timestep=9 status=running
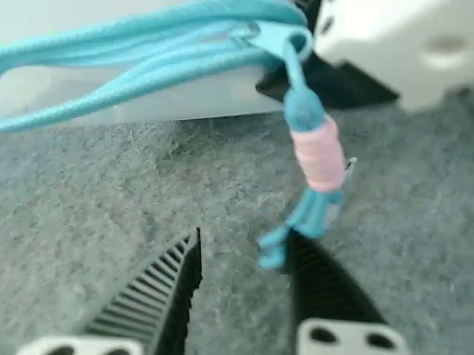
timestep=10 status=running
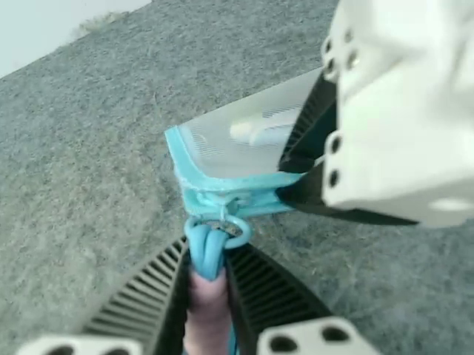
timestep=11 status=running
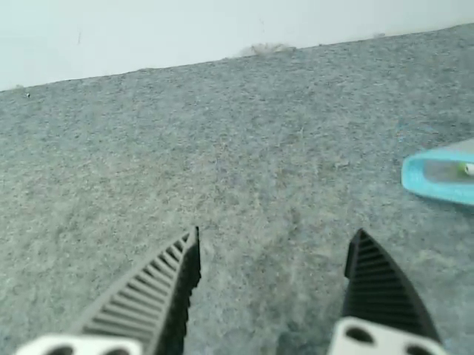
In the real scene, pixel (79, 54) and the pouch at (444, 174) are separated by forty-five centimetres, point to point.
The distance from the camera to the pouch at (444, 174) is twenty-six centimetres.
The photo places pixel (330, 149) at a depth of thirty-one centimetres.
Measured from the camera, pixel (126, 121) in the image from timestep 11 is thirty-eight centimetres away.
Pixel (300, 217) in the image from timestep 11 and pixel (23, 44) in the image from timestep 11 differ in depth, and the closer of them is pixel (300, 217) in the image from timestep 11.
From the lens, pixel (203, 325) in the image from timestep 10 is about eleven centimetres away.
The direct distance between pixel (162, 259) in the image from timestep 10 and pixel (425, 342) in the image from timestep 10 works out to thirteen centimetres.
